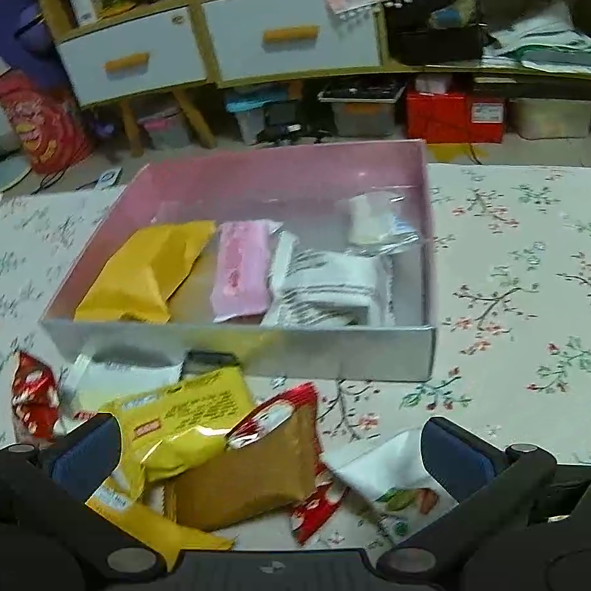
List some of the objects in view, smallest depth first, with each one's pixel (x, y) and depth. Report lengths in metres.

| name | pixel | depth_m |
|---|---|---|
| white snack packet | [391, 474] | 0.179 |
| yellow snack packet | [164, 537] | 0.194 |
| brown snack packet | [276, 471] | 0.195 |
| red snack packet | [307, 518] | 0.203 |
| yellow snack packet | [166, 431] | 0.232 |
| red snack packet | [35, 400] | 0.257 |
| white snack packet | [308, 287] | 0.267 |
| clear plastic packet | [377, 227] | 0.290 |
| white snack packet | [92, 384] | 0.293 |
| pink packet | [240, 287] | 0.301 |
| yellow snack packet | [137, 281] | 0.308 |
| pink storage box | [307, 188] | 0.407 |
| red box | [451, 117] | 0.966 |

